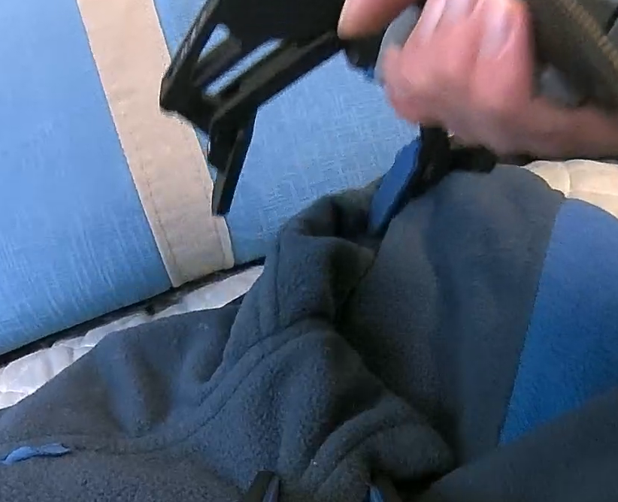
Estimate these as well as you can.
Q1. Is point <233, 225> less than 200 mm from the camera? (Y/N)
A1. N

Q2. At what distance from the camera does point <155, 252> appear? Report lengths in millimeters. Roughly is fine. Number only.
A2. 333

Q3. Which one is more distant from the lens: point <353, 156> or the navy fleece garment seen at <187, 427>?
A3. point <353, 156>

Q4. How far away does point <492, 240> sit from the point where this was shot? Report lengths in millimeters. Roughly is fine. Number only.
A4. 194

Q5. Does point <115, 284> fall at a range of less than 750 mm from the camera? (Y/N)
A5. Y

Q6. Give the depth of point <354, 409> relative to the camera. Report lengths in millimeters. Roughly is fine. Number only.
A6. 146

